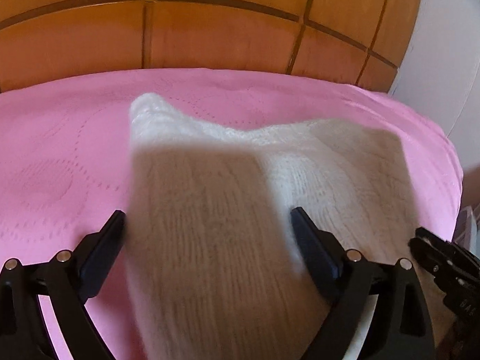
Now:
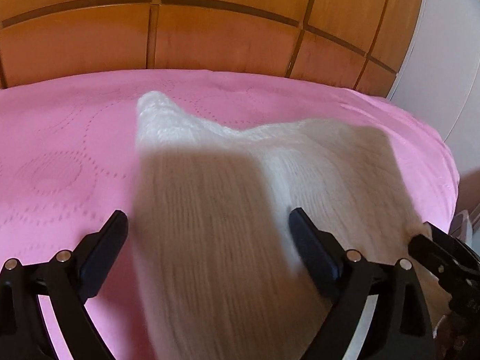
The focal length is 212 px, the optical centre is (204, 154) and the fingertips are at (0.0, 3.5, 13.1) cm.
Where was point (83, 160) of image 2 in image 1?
[74, 169]
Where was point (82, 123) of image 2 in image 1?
[74, 129]
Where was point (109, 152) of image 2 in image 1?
[101, 161]
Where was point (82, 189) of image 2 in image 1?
[73, 203]
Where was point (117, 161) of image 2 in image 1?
[110, 170]
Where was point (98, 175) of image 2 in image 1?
[90, 186]
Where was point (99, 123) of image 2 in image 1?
[91, 128]
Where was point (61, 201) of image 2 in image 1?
[51, 217]
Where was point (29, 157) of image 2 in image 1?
[20, 167]
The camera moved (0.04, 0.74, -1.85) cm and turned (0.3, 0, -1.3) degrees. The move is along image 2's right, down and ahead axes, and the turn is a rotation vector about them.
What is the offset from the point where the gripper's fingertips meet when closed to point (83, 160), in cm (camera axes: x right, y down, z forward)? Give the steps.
In image 1: (74, 169)
Lens distortion: too large to triangulate
Depth ≈ 20.8 cm
Right of the camera ≈ -13.5 cm
Down from the camera ≈ 0.6 cm
Offset = (right, down, depth) − fingertips = (-13.5, 0.6, 20.8) − (0.0, 3.5, 13.1) = (-13.5, -2.9, 7.7) cm
Between the fingers? no
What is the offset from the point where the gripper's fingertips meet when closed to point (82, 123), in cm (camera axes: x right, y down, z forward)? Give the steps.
In image 1: (74, 129)
Lens distortion: too large to triangulate
Depth ≈ 25.6 cm
Right of the camera ≈ -16.8 cm
Down from the camera ≈ -4.3 cm
Offset = (right, down, depth) − fingertips = (-16.8, -4.3, 25.6) − (0.0, 3.5, 13.1) = (-16.8, -7.8, 12.5) cm
Between the fingers? no
